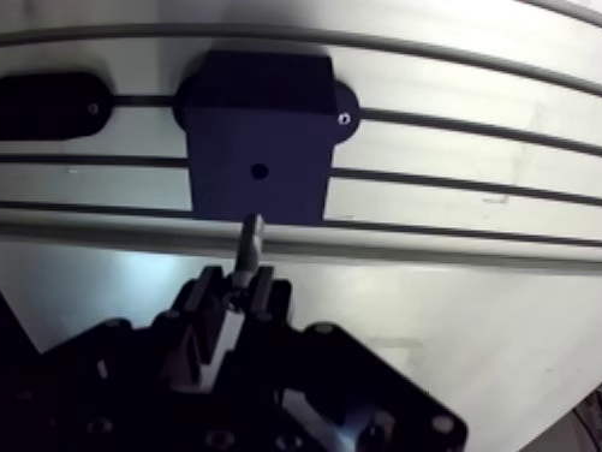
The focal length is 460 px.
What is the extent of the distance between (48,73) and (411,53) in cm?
23.6

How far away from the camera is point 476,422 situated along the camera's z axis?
625 millimetres

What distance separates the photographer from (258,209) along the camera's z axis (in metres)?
0.26

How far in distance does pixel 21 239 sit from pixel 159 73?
212 millimetres

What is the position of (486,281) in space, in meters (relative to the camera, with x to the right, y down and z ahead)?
(0.167, 0.050, 0.391)

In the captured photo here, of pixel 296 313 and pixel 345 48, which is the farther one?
pixel 296 313

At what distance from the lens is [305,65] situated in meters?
0.25

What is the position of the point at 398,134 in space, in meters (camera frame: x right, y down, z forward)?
(0.065, -0.062, 0.301)

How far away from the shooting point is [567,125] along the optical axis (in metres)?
0.29

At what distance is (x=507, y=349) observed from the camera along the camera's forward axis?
1.559 feet

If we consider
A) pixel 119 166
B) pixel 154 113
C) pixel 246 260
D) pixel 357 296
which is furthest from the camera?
pixel 357 296

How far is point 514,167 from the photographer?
317mm

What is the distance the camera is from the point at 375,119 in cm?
29.5

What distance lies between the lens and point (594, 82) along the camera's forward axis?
26.7cm

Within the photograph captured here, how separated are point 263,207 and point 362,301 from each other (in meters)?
0.19

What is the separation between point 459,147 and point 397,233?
0.307 feet

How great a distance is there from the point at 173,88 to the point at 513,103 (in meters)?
0.22

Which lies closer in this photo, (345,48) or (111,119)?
(345,48)

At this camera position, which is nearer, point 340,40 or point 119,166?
point 340,40

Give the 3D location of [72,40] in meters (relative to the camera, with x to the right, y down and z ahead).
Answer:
(-0.146, -0.118, 0.249)

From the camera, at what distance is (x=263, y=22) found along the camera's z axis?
0.811 feet

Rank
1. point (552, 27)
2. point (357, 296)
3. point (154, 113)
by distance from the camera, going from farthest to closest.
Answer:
point (357, 296)
point (154, 113)
point (552, 27)

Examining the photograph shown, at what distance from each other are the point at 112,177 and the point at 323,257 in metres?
0.18
